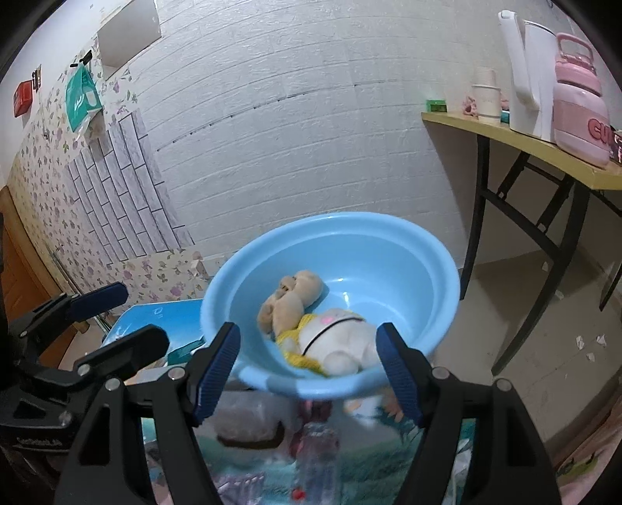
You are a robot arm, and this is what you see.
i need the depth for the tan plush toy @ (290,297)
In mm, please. The distance between the camera and the tan plush toy @ (290,297) comes out to 276 mm.
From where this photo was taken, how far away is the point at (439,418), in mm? In camera coordinates, the point at (439,418) has a depth of 51 mm.
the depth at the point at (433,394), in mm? The image puts the point at (433,394) at a depth of 64 mm.
